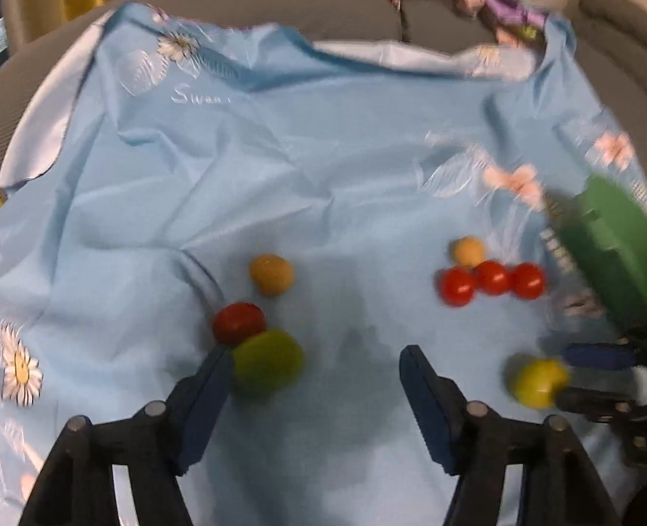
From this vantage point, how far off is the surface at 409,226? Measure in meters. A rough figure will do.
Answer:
0.23 m
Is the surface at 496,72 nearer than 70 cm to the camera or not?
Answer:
yep
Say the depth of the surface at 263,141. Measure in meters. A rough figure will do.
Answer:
0.26 m
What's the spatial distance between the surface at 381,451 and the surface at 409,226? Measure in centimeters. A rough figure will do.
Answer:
17 cm
